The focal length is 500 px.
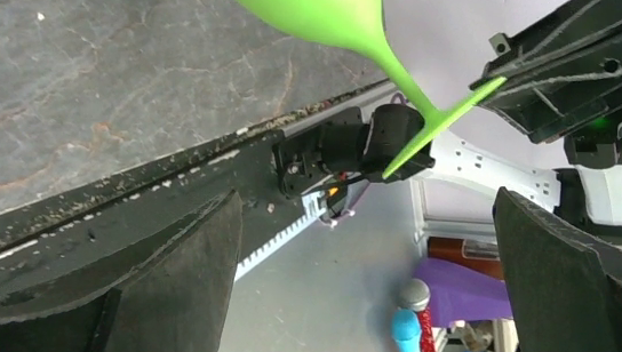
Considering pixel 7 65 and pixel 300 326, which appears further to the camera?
pixel 300 326

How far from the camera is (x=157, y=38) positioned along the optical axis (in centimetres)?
44.3

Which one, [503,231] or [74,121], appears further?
[74,121]

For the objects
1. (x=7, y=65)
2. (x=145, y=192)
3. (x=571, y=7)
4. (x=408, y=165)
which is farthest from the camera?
(x=408, y=165)

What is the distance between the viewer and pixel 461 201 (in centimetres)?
90.8

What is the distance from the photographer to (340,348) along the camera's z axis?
708 mm

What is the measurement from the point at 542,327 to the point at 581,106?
21.3 cm

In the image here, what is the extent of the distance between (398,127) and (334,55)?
0.596ft

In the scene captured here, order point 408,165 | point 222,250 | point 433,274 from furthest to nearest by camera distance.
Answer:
point 433,274, point 408,165, point 222,250

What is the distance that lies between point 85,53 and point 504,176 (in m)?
0.453

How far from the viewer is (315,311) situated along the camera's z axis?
652 mm

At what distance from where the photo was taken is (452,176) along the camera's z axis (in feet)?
1.885

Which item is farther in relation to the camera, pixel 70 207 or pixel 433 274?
pixel 433 274

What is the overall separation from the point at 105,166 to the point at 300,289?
0.981 feet

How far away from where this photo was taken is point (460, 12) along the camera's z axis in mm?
783

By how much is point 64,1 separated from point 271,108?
0.242 m

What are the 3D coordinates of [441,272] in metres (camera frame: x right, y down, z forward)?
(0.242, 0.178, 0.901)

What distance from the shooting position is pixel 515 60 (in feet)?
0.795

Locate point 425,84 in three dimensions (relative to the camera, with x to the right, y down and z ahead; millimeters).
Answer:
(207, -165, 863)

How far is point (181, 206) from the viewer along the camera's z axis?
0.472 meters

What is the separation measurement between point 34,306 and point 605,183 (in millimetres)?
531

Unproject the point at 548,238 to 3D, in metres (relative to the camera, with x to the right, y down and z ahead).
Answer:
(0.051, 0.014, 0.102)

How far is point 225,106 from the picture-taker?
51.3 centimetres
